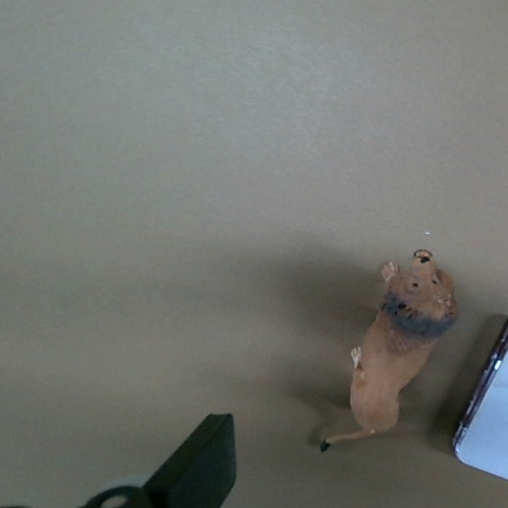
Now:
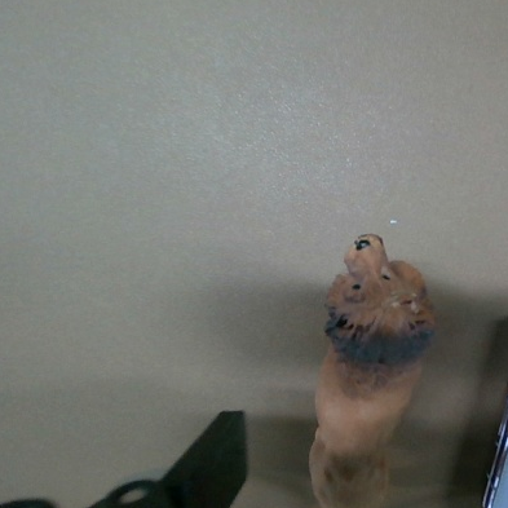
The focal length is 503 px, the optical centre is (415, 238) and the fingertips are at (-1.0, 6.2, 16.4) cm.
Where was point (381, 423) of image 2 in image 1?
[407, 372]
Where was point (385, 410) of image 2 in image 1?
[412, 364]
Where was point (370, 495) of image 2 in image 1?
[389, 419]
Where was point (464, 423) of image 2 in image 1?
[449, 382]
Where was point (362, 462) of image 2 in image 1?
[390, 396]
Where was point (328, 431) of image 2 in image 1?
[370, 372]
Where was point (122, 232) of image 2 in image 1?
[228, 205]
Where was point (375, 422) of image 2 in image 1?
[404, 371]
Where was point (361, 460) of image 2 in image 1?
[390, 395]
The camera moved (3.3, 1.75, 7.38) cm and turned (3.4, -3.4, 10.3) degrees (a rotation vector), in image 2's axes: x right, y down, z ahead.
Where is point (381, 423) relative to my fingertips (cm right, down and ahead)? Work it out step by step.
Match in image 1: (407, 372)
Lens distortion: small
With the camera's turn undone = (407, 372) rotated by (-3.4, 3.4, -10.3) degrees = (464, 401)
Parallax in x = 464 - 381 = 83 px
Pixels from centre = 464 - 415 = 49 px
Depth = (focal length · move right - pixels from centre · move ahead) / parallax = (503 · 3.3 - 49 · 7.38) / 83 = (1659.9 - 361.62) / 83 = 1298.28 / 83 = 15.6 cm
Right of the camera = (x - centre x) · depth / focal length = (381 - 415) · 15.6 / 503 = -1.1 cm
Down from the camera = (y - centre y) · depth / focal length = (423 - 238) · 15.6 / 503 = 5.7 cm
Offset = (right, down, depth) - fingertips = (-1.1, 5.7, 15.6) - (-1.0, 6.2, 16.4) = (-0.1, -0.5, -0.8) cm
Is that point where the fingertips would close? yes
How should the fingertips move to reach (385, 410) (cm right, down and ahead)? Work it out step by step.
Match in image 1: (412, 364)
Lens distortion: small
With the camera's turn undone = (412, 364) rotated by (-3.4, 3.4, -10.3) degrees = (468, 392)
Parallax in x = 468 - 385 = 83 px
Pixels from centre = 468 - 415 = 53 px
Depth = (focal length · move right - pixels from centre · move ahead) / parallax = (503 · 3.3 - 53 · 7.38) / 83 = (1659.9 - 391.14) / 83 = 1268.76 / 83 = 15.3 cm
Right of the camera = (x - centre x) · depth / focal length = (385 - 415) · 15.3 / 503 = -0.9 cm
Down from the camera = (y - centre y) · depth / focal length = (410 - 238) · 15.3 / 503 = 5.2 cm
Offset = (right, down, depth) - fingertips = (-0.9, 5.2, 15.3) - (-1.0, 6.2, 16.4) = (0.1, -1.0, -1.1) cm
Is that point where the fingertips would close? maybe
